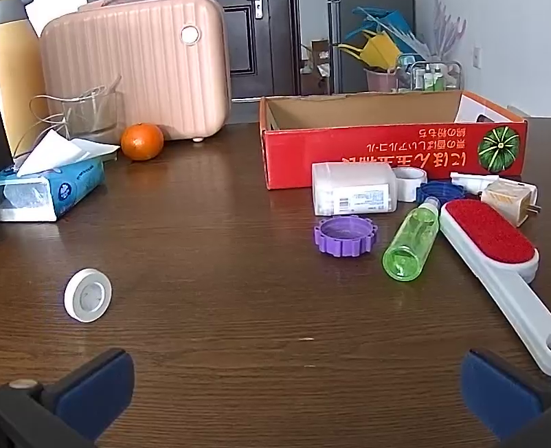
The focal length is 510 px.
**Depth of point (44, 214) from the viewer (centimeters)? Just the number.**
55.8

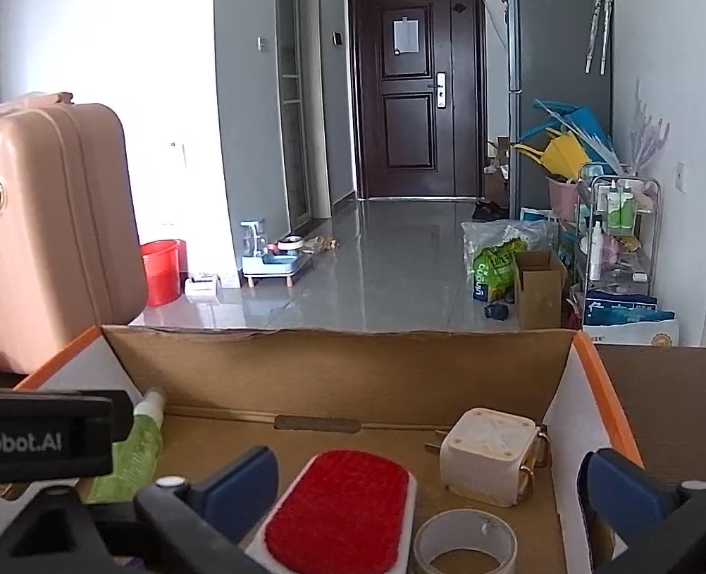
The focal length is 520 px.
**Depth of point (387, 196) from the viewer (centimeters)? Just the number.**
473.2

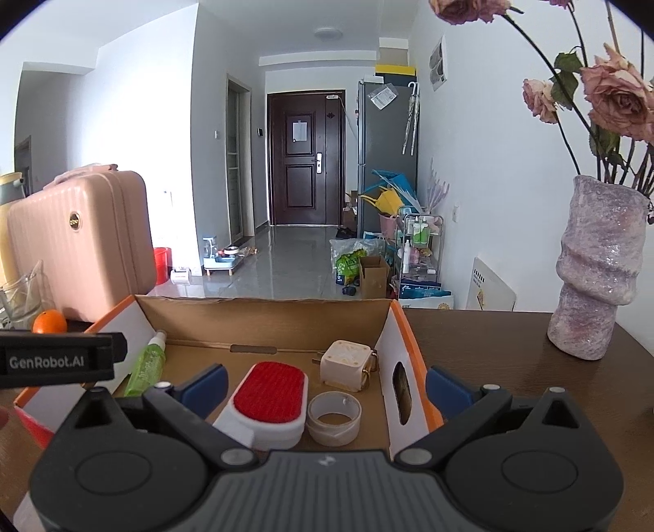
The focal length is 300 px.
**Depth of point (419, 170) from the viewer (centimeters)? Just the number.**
247.7

